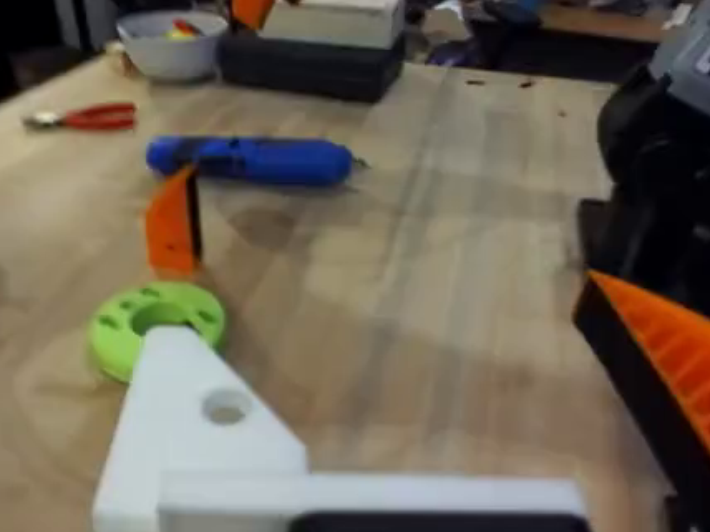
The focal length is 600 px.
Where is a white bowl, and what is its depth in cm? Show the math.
Pixel: (166, 58)
Edge pixels: (125, 45), (216, 45)
Span in the image = 216 - 125 = 91 px
Actual span ~ 12.1 cm
Depth = focal length * actual span / span in the image = 600 * 12.1 / 91 = 79.8 cm
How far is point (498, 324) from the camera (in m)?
0.44
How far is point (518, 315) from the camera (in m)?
0.45
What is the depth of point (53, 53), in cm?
237.2
